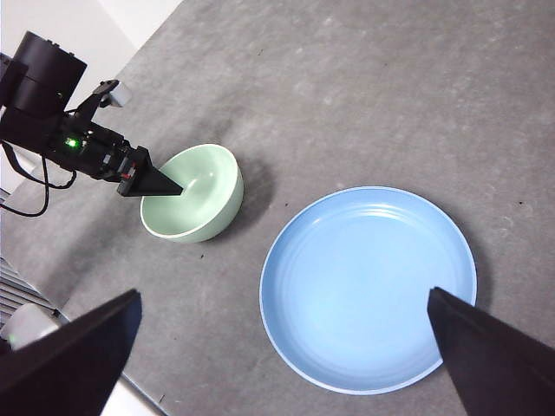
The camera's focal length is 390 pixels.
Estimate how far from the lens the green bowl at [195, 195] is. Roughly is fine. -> ~21 in
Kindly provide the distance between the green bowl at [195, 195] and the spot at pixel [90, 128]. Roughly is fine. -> ~6 in
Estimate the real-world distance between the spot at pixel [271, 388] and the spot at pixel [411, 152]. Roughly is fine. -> ~11 in
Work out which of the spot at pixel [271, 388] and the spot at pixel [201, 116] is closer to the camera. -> the spot at pixel [271, 388]
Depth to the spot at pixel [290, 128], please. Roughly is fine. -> ~21 in
